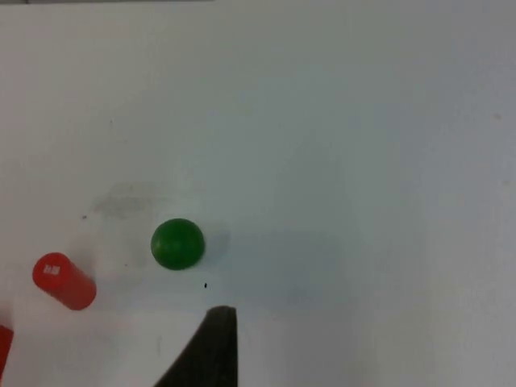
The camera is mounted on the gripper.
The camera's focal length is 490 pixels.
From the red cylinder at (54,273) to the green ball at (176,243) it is 9.1 cm.
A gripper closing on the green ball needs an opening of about 4.3 cm.
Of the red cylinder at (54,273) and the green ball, the red cylinder is taller.
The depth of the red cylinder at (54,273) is 35.8 cm.
